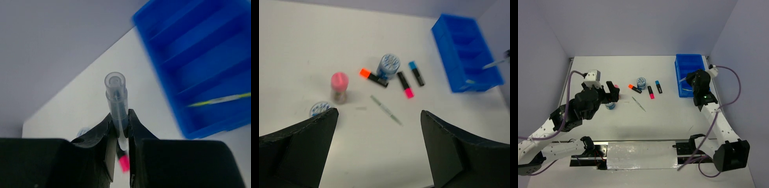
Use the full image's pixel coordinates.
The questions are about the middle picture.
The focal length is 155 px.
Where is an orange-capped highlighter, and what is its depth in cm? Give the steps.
Position in the image: (372, 77)
Endpoints: (360, 71), (387, 85)
Size in the image = √((387 − 360)² + (85 − 71)²) = 30 px
Real size ≈ 10.6 cm
Distance = focal length × real size / size in the image = 155 × 10.6 / 30 = 54.8 cm
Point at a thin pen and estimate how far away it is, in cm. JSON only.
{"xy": [386, 109], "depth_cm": 51.1}
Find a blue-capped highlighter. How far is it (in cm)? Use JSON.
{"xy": [416, 73], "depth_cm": 58.5}
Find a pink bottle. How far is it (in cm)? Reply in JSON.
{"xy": [340, 87], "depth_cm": 36.6}
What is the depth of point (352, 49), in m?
0.562
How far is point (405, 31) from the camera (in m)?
0.674
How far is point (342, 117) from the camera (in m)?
0.462
